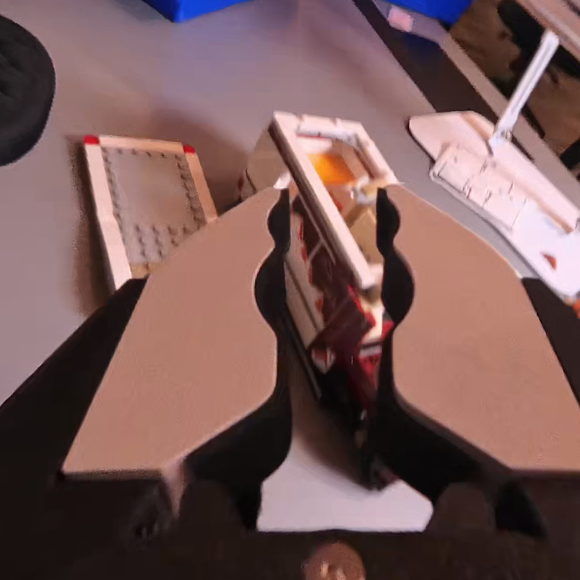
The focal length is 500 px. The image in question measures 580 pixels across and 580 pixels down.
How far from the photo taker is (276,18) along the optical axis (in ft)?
1.601

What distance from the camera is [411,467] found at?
7.6cm

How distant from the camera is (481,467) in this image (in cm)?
6.5

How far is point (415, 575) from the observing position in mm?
53

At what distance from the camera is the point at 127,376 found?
3.15 inches

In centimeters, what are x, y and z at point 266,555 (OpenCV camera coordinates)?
(-0.2, 2.6, 5.6)

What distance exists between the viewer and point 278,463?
0.267 ft

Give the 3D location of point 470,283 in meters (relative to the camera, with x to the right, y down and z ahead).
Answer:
(0.034, -0.002, 0.091)

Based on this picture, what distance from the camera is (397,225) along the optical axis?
0.107 metres

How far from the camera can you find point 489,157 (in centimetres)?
49.2

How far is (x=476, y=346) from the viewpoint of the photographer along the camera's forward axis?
0.079 meters

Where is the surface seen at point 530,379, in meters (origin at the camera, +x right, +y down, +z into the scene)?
(0.036, 0.013, 0.074)
